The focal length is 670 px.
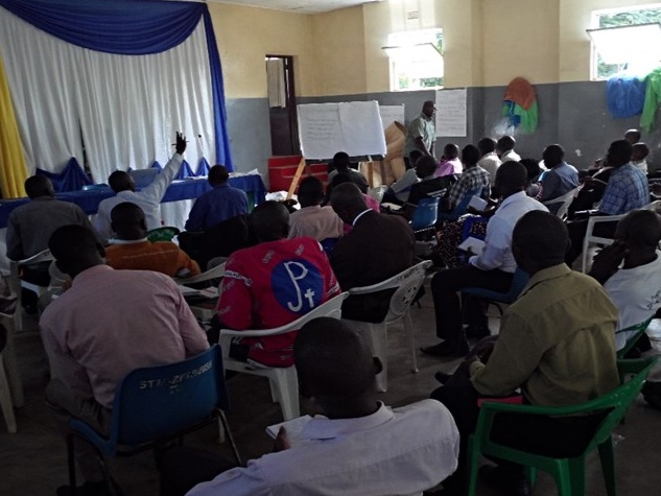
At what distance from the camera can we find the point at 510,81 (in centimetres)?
997

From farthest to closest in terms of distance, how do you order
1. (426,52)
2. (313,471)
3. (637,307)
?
(426,52) → (637,307) → (313,471)

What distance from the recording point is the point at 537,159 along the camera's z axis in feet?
31.8

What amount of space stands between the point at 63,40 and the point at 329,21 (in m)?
4.98

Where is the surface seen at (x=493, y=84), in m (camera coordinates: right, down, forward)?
(2.50, -2.51, 10.17)

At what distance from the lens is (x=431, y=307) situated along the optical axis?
519 cm

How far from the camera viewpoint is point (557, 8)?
9.32 meters

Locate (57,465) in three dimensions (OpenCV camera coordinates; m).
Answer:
(-1.24, 0.99, 3.10)

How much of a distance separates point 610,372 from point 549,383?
220 millimetres

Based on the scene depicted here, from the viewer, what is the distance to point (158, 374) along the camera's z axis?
7.18 ft

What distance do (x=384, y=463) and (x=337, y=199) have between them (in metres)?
2.68

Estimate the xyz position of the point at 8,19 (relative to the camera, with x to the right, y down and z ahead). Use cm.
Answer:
(-369, -263, 797)

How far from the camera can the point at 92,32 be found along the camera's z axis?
8.77 m

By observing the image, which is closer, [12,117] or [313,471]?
[313,471]

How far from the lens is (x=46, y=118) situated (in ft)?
27.4

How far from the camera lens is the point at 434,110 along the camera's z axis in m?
10.6

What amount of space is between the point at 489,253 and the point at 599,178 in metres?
3.14

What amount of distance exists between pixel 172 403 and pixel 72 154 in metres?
7.09

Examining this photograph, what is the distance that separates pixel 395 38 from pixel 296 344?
1010 cm

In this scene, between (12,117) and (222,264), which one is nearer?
(222,264)

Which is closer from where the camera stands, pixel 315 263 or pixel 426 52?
pixel 315 263

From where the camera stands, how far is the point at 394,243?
3521 mm

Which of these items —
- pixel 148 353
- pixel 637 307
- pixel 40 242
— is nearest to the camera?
pixel 148 353
